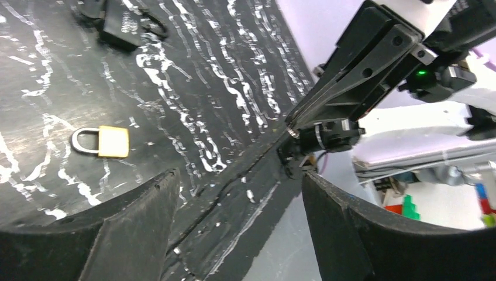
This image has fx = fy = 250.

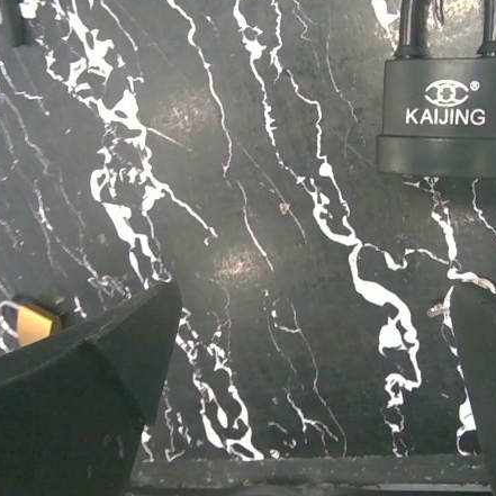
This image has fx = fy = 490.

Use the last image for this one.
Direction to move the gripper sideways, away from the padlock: left.
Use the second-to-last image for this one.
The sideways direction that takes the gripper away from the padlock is right.
